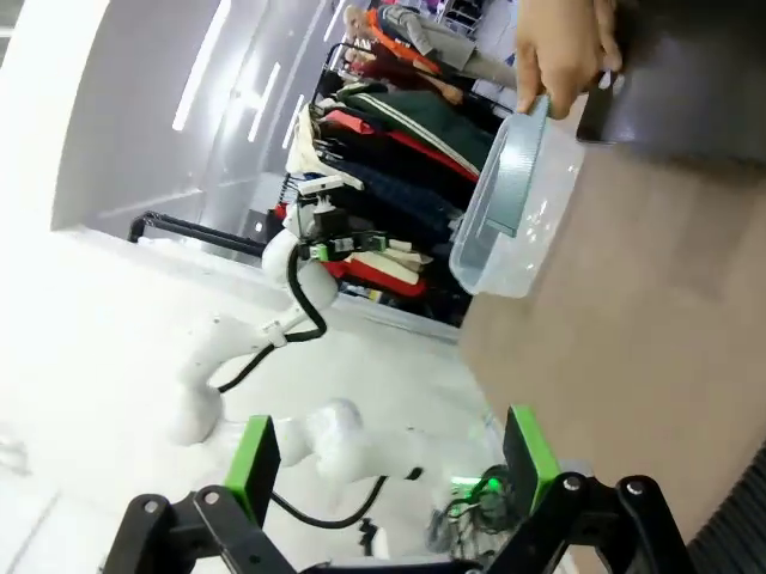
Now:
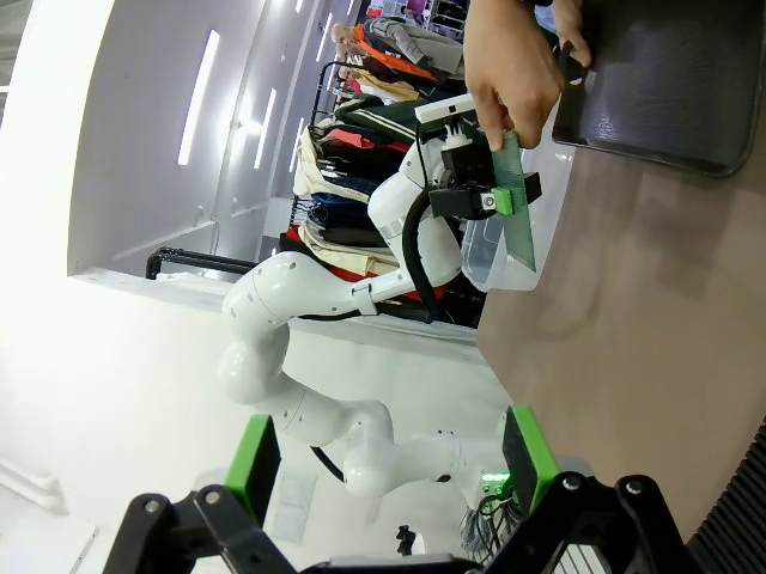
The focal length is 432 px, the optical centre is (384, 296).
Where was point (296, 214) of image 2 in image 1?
[286, 192]
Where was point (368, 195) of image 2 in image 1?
[359, 182]
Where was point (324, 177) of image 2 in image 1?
[319, 158]
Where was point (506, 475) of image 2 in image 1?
[477, 479]
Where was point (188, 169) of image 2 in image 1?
[182, 134]
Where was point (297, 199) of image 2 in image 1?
[288, 176]
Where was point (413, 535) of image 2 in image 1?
[375, 528]
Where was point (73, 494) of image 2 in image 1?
[35, 453]
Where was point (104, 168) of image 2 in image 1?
[99, 125]
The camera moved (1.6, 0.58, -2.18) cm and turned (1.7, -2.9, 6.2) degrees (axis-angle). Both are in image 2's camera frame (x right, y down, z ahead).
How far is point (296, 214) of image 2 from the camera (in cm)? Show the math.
In image 1: (286, 192)
Lens distortion: small
Without the rotation = (286, 192) rotated by (-1.7, 2.9, -6.2) degrees = (300, 216)
Disparity in x = 300 − 296 = 4 px, too small to triangulate
Depth by eye ≈ 215.2 cm
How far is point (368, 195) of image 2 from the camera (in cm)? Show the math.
In image 1: (359, 182)
Lens distortion: small
Without the rotation = (359, 182) rotated by (-1.7, 2.9, -6.2) degrees = (370, 198)
Disparity in y = 198 − 195 = 3 px, too small to triangulate
Depth by eye ≈ 184.5 cm
